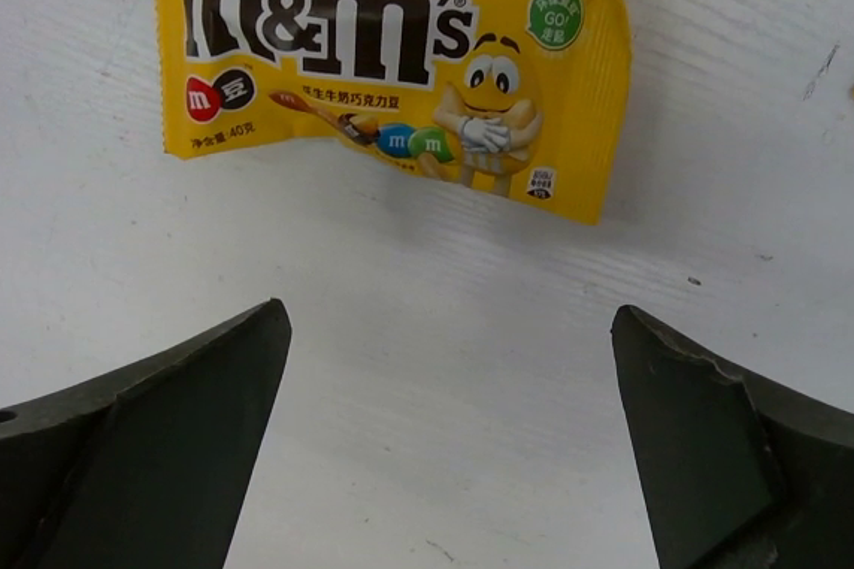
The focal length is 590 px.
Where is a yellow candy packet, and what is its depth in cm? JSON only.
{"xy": [481, 82], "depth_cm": 15.4}
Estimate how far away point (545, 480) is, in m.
0.227
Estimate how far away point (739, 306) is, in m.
0.184
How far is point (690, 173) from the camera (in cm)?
17.0
